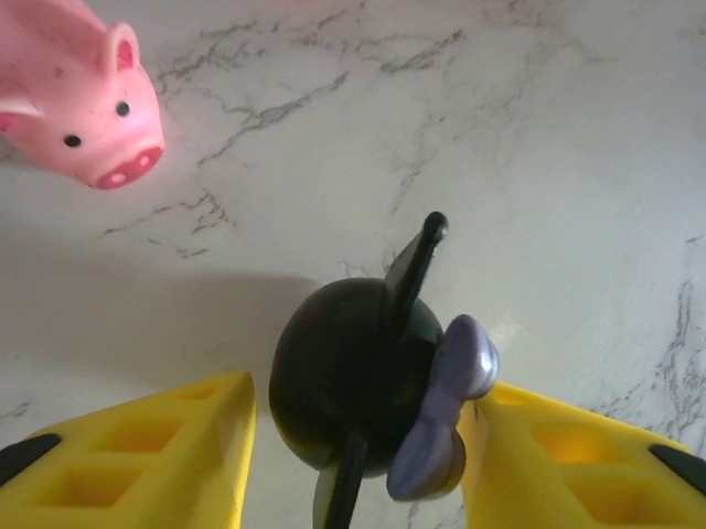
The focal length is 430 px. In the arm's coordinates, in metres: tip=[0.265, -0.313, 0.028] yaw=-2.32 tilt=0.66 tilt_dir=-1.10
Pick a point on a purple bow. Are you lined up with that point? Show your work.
Purple bow: at (430, 460)
Going straight down, the gripper lands at: (355, 397)
Offset right in the image ≈ 0.003 m
Offset up in the image ≈ -0.004 m
Image right, in the arm's axes = (cos(yaw), sin(yaw)) = (cos(-2.32), sin(-2.32)) = (-0.681, -0.732)
Image up, in the arm's axes = (-sin(yaw), cos(yaw)) = (0.732, -0.681)
Move = offset right · image right + offset up · image up = 0.003 · (-0.681, -0.732) + (-0.004) · (0.732, -0.681) = (-0.005, 0.001) m
New position = tip + move = (0.265, -0.313) + (-0.005, 0.001) = (0.260, -0.312) m
Length of the move = √((-0.005)² + 0.001²) = 0.005 m
Lined up (within 0.02 m)? 0.005 < 0.02, so yes
